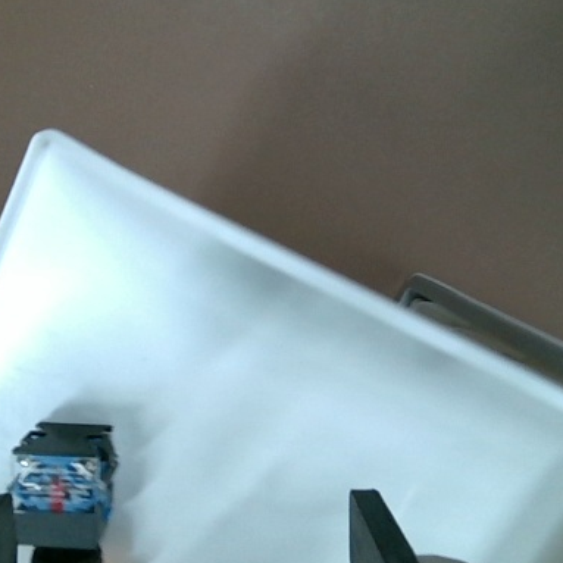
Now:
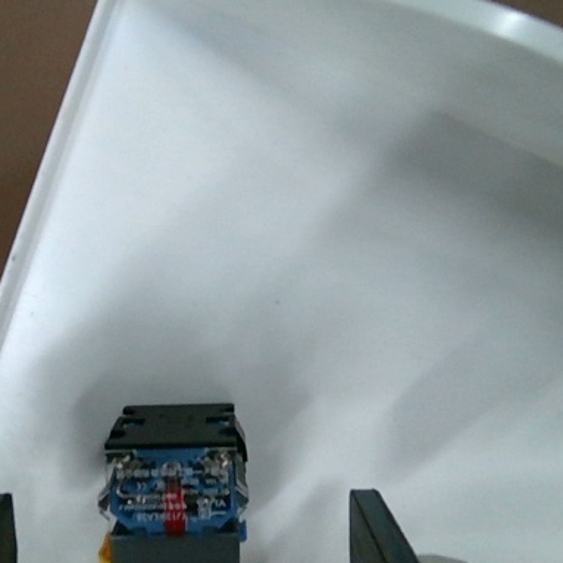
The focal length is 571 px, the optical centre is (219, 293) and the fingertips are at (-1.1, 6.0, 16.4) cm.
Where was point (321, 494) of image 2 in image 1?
[171, 491]
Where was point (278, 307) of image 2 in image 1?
[146, 364]
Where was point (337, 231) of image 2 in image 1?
[191, 318]
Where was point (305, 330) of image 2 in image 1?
[165, 380]
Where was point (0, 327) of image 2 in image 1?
out of view
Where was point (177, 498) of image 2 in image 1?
[58, 488]
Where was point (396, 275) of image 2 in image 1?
[230, 348]
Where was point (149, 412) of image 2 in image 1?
[51, 428]
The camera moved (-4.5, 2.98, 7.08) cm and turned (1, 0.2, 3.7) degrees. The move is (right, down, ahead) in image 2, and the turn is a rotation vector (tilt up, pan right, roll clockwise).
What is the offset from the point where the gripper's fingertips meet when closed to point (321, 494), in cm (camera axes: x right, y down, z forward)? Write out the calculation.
Match in image 1: (171, 491)
Lens distortion: small
With the camera's turn undone = (171, 491) rotated by (-1, -0.2, -3.7) degrees = (182, 505)
Disparity in x = 182 − 321 = -139 px
Pixels from centre = 182 − 219 = -37 px
Depth = (focal length × move right − pixels from centre × move ahead) ÷ disparity = (571 × (-4.5) − (-37) × 7.08) ÷ (-139) = (-2569.5 − (-261.96)) ÷ (-139) = -2307.54 ÷ (-139) = 16.6 cm
Right of the camera = (x − centre x) × depth ÷ focal length = (321 − 219) × 16.6 ÷ 571 = 3.0 cm
Down from the camera = (y − centre y) × depth ÷ focal length = (494 − 293) × 16.6 ÷ 571 = 5.8 cm
Offset = (right, down, depth) − fingertips = (3.0, 5.8, 16.6) − (-1.1, 6.0, 16.4) = (4.1, -0.2, 0.2) cm
Would the fingertips close on that exact spot? maybe
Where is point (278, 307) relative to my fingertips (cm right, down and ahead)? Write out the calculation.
Match in image 1: (146, 364)
Lens distortion: small
With the camera's turn undone = (146, 364) rotated by (-1, -0.2, -3.7) degrees = (149, 379)
Disparity in x = 149 − 278 = -129 px
Pixels from centre = 149 − 219 = -70 px
Depth = (focal length × move right − pixels from centre × move ahead) ÷ disparity = (571 × (-4.5) − (-70) × 7.08) ÷ (-129) = (-2569.5 − (-495.6)) ÷ (-129) = -2073.9 ÷ (-129) = 16.1 cm
Right of the camera = (x − centre x) × depth ÷ focal length = (278 − 219) × 16.1 ÷ 571 = 1.7 cm
Down from the camera = (y − centre y) × depth ÷ focal length = (307 − 293) × 16.1 ÷ 571 = 0.4 cm
Offset = (right, down, depth) − fingertips = (1.7, 0.4, 16.1) − (-1.1, 6.0, 16.4) = (2.8, -5.6, -0.3) cm
Would the fingertips close on that exact spot? no
